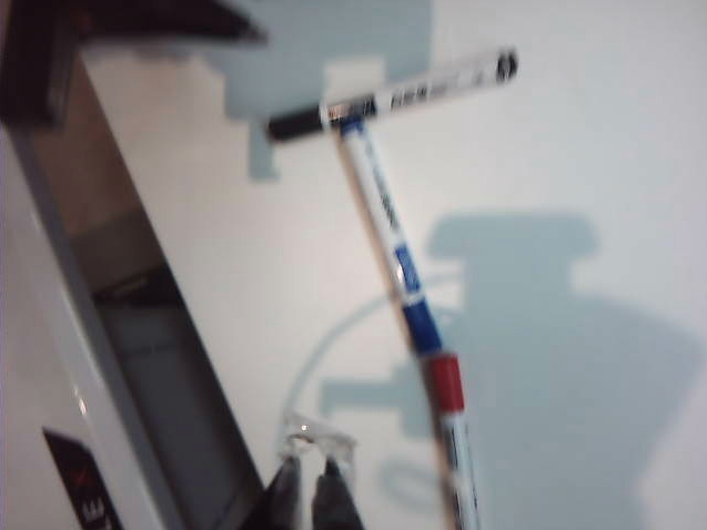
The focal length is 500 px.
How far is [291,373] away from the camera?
1.018ft

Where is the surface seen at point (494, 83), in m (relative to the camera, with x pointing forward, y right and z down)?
(0.294, 0.082, -0.106)

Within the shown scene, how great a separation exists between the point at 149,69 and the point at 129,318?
1.158 feet

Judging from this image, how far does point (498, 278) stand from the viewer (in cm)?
29.2

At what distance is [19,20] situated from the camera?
15.5 cm

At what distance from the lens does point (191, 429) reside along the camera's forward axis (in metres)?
0.621

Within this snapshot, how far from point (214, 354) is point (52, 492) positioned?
14.4 centimetres

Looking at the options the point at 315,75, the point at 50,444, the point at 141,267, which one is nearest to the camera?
the point at 315,75

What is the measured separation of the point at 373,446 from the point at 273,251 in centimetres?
13.3

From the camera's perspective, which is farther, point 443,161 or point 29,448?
point 29,448

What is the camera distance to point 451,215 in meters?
0.297

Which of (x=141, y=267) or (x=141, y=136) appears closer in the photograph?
(x=141, y=136)

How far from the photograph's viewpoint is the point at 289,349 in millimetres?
311

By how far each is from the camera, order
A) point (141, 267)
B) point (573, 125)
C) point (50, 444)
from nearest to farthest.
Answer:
point (573, 125)
point (50, 444)
point (141, 267)

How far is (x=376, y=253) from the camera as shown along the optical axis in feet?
0.993

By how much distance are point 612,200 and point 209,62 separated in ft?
0.840

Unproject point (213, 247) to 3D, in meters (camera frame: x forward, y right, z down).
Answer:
(0.318, -0.088, -0.011)

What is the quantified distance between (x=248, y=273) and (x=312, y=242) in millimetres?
45

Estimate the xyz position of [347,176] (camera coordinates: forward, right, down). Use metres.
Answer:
(0.306, -0.003, -0.054)

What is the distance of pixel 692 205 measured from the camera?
0.277 metres

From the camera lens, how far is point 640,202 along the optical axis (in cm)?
28.1

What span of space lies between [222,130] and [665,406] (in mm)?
305

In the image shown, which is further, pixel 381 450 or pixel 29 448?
pixel 29 448
